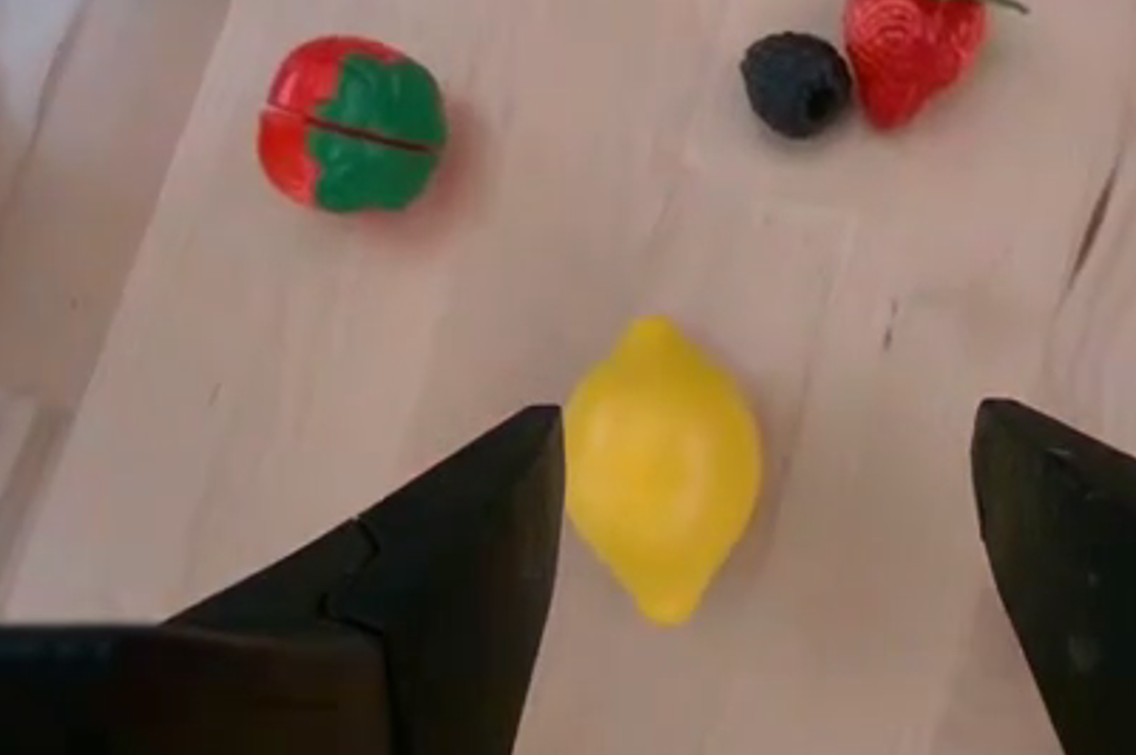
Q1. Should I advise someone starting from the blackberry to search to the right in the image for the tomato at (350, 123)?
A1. No.

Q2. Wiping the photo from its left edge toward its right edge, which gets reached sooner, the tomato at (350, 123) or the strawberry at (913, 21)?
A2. The tomato.

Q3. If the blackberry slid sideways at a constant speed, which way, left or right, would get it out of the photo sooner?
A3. Right.

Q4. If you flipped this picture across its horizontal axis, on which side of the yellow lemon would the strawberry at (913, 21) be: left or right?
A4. Right.

